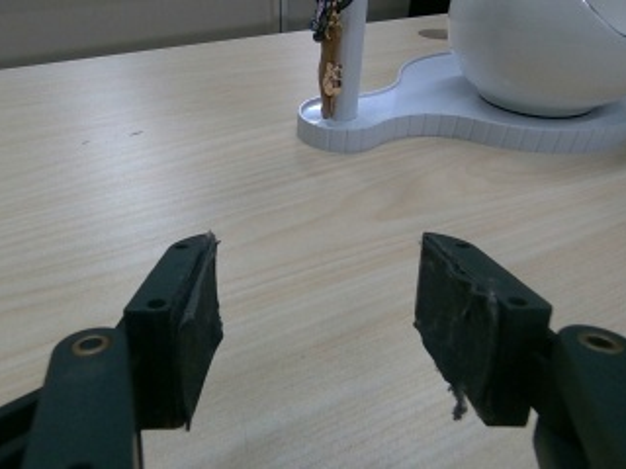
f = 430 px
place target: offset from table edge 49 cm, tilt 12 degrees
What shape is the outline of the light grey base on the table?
It has a wavy, curving outline with a rounded end.

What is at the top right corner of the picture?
It is a smooth, rounded white object that sits on a light grey base.

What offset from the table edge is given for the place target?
49 cm

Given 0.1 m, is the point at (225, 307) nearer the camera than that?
no

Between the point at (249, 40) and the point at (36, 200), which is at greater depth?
point at (249, 40)

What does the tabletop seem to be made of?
It seems to be made of light wood or a wood-look laminate.

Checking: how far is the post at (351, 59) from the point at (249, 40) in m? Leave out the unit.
0.263

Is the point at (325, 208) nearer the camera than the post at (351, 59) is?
yes

